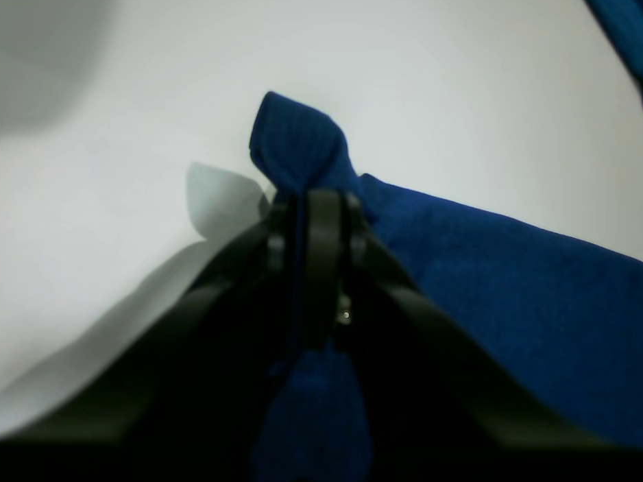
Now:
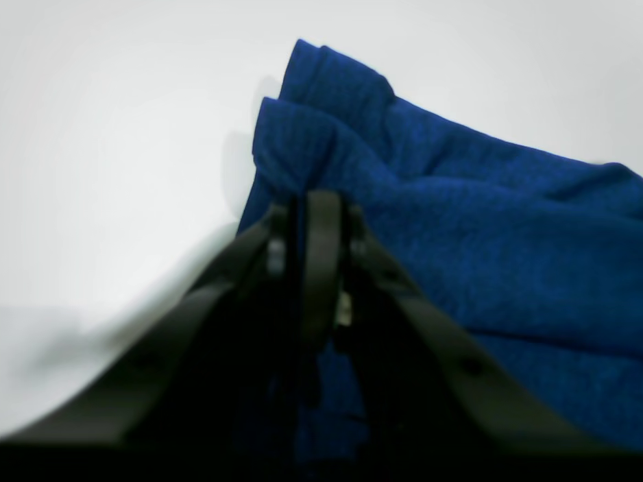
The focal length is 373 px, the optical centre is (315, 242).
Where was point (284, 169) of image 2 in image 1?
moved
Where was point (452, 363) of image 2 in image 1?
on the gripper
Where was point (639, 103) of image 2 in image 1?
out of view
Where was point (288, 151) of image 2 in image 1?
moved
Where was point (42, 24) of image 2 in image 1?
out of view
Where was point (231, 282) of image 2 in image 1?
on the gripper
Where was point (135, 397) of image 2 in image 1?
on the gripper
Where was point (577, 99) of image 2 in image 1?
out of view
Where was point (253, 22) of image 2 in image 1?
out of view
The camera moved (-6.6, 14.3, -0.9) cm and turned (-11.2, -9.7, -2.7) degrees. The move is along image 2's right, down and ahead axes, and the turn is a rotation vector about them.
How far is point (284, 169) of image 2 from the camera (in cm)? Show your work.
In image 1: it moved, so can't triangulate
Depth by eye ~ 12.8 cm
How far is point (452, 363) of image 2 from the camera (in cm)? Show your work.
In image 1: it moves with the camera, so can't triangulate
Depth by eye ~ 6.2 cm
